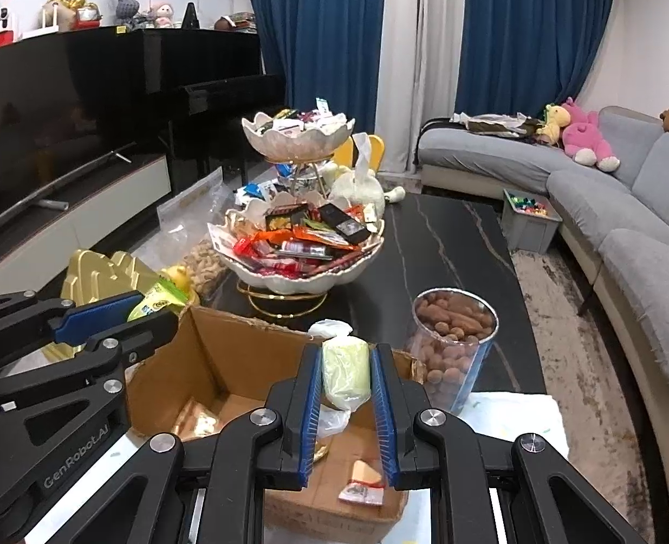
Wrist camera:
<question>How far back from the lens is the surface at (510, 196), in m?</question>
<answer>approx. 1.6 m</answer>
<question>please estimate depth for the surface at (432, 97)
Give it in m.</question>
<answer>approx. 2.2 m</answer>
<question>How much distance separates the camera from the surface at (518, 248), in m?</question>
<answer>approx. 1.5 m</answer>
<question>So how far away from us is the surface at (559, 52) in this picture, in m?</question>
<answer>approx. 1.6 m</answer>
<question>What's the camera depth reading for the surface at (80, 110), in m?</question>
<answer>approx. 1.1 m</answer>
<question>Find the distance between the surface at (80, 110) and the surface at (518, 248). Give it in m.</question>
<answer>approx. 2.3 m</answer>
